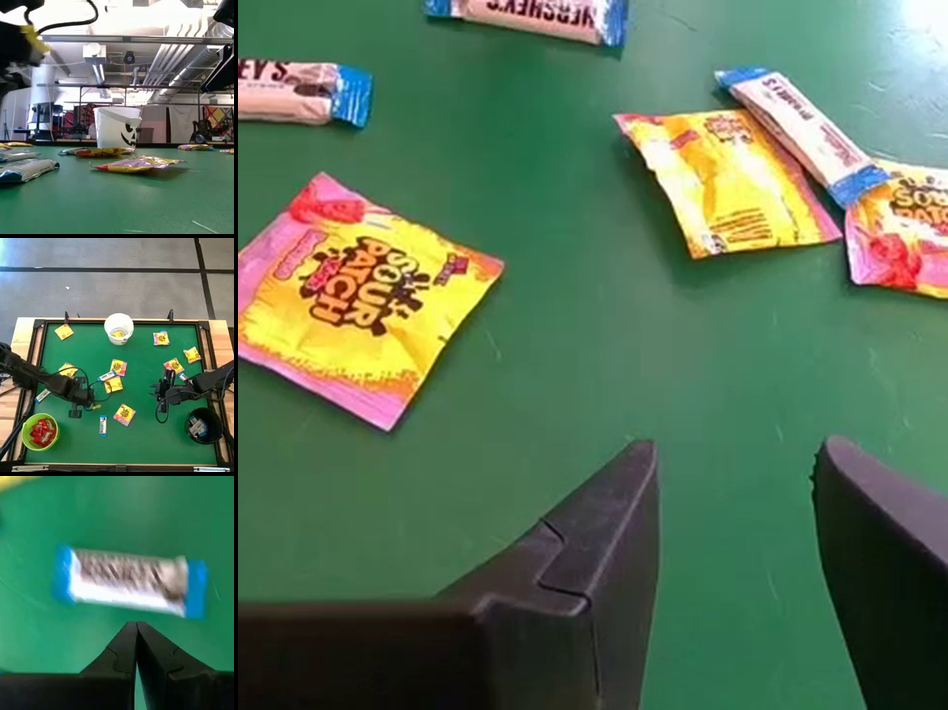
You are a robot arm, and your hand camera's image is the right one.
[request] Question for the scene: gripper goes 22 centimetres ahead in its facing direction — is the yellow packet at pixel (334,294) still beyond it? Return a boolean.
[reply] False
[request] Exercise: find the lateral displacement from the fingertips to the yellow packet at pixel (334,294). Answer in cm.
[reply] Left 12.9 centimetres.
